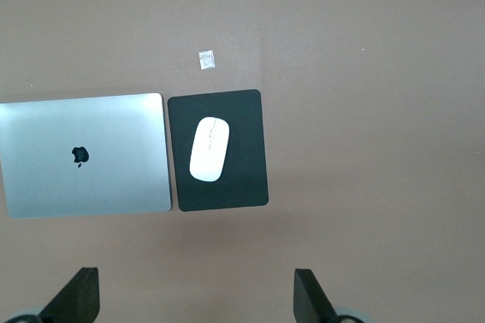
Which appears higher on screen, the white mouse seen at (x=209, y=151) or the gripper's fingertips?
the white mouse seen at (x=209, y=151)
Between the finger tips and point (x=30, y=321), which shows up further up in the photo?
the finger tips
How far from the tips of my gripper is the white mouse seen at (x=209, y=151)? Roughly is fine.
42 cm
